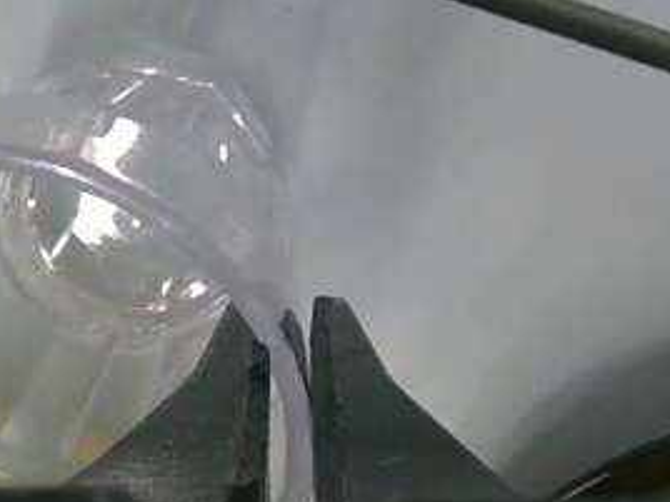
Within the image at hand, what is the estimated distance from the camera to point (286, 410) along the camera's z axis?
0.110 metres

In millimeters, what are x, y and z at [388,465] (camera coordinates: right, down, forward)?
(5, 18, 85)

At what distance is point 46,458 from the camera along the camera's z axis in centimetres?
16.7

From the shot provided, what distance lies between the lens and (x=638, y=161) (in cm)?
19.3

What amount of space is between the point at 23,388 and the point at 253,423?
0.092m

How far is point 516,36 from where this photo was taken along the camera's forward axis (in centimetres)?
18.8

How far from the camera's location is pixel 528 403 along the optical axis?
8.61 inches

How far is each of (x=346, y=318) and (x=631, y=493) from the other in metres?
0.090

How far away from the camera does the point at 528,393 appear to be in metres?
0.218

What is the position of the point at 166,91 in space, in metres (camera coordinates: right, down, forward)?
(-0.035, -0.034, 0.203)

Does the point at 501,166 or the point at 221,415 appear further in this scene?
the point at 501,166

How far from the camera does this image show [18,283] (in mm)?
182

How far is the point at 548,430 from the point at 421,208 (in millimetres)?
59

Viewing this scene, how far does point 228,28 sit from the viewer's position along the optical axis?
0.197 metres

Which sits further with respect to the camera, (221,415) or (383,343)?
(383,343)

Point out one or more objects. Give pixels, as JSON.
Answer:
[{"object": "clear drinking glass", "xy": [31, 323]}]

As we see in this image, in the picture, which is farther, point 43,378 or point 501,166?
point 501,166

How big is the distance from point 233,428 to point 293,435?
0.019 metres
